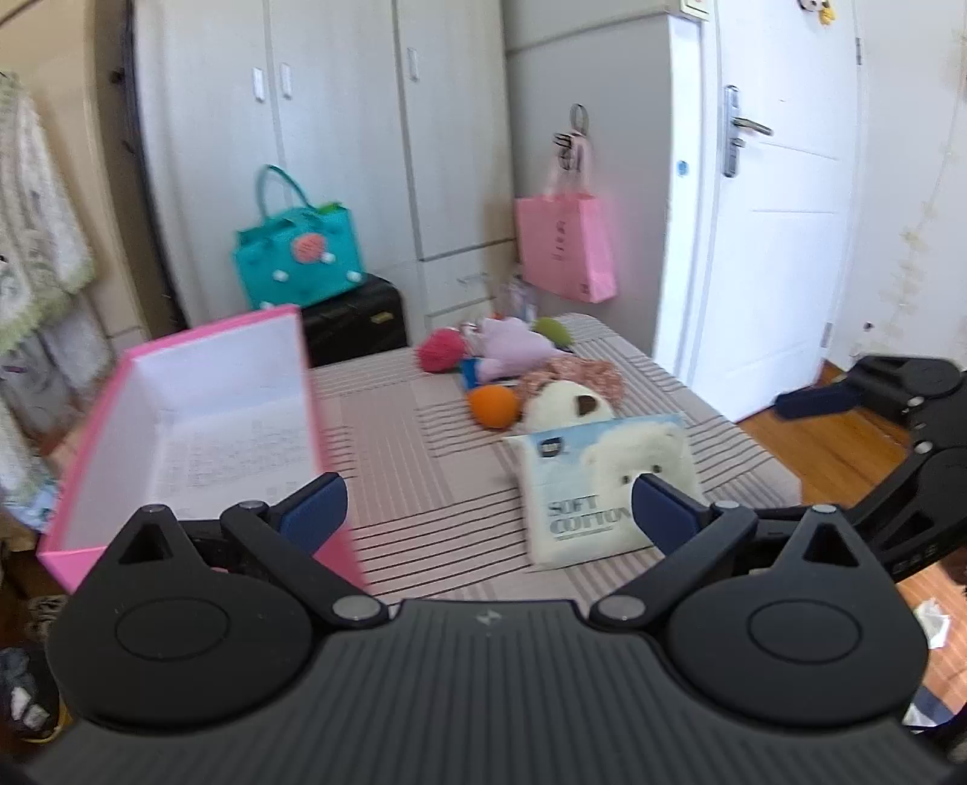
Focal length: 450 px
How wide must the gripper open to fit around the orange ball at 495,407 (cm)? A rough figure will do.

Measured across, the orange ball at 495,407 comes to 4 centimetres.

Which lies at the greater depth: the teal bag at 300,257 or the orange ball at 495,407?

Given the teal bag at 300,257 and the orange ball at 495,407, the farther one from the lens is the teal bag.

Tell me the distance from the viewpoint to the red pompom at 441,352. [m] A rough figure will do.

From the viewpoint of this photo, the red pompom at 441,352 is 0.50 metres away.

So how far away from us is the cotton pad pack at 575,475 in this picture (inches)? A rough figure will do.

From the lens, the cotton pad pack at 575,475 is about 12 inches away.

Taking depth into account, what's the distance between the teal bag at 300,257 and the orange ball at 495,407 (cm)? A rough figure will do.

The distance separating the teal bag at 300,257 and the orange ball at 495,407 is roughly 74 centimetres.

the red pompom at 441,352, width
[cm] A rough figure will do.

To fit around the red pompom at 441,352, the fingers should spread 6 centimetres.

